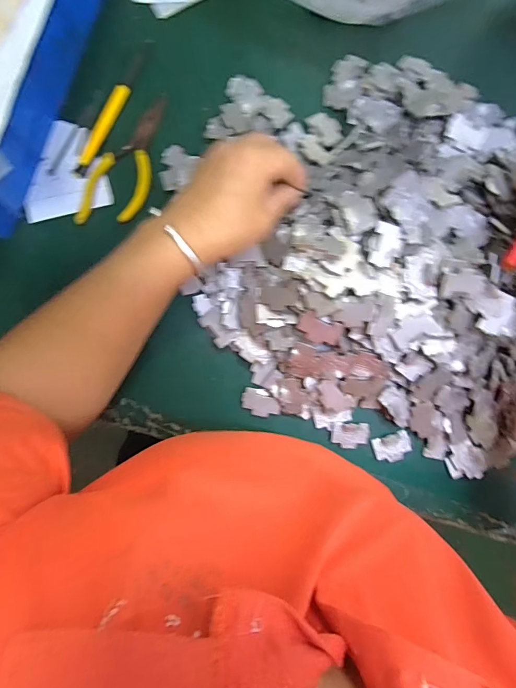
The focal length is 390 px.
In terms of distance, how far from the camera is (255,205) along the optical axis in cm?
27.5

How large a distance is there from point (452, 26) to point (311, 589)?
520 mm

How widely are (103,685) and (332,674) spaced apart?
3.88 inches

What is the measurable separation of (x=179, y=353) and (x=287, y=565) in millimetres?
220

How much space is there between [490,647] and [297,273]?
261 millimetres

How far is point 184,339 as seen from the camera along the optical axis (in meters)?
0.36

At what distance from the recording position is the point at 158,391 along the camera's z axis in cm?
36.4

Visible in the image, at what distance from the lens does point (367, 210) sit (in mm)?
320

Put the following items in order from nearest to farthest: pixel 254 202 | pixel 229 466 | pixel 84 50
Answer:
pixel 229 466, pixel 254 202, pixel 84 50

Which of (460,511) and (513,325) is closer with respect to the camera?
(513,325)

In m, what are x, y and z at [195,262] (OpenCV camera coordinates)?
(-0.044, -0.057, 0.271)

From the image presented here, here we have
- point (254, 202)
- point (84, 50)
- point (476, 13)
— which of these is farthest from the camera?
point (476, 13)

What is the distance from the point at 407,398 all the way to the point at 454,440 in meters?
0.06

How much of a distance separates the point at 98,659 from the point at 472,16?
0.58 metres

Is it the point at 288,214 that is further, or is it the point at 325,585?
the point at 288,214

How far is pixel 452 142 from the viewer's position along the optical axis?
355 millimetres

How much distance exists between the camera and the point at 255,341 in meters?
0.36

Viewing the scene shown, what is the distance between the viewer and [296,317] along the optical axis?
340 millimetres

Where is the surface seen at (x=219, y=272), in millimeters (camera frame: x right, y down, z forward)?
(-35, -66, 354)

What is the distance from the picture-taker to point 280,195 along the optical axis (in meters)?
0.30

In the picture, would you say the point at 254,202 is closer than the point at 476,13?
Yes

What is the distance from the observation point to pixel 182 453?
9.97 inches

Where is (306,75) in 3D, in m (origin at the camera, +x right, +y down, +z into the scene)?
(0.048, -0.265, 0.383)
